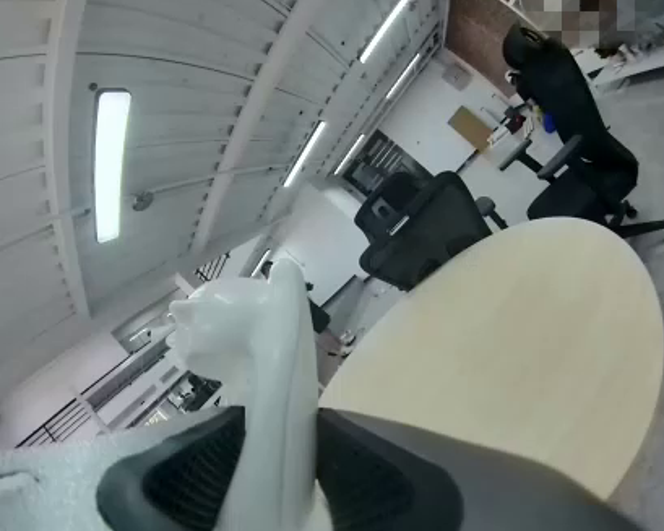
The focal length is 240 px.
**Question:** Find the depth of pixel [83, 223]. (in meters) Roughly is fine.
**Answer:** Maybe 1.42 m.

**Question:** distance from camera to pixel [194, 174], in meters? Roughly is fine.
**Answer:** Roughly 2.36 m from the viewpoint.

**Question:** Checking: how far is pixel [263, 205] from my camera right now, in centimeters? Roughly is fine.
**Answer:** Close to 471 cm.

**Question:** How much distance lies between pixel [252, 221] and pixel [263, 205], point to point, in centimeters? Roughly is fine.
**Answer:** Roughly 40 cm in a straight line.

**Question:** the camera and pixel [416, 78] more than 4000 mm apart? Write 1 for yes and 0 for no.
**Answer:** 1

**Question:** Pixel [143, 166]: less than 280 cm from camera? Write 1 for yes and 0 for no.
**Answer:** 1

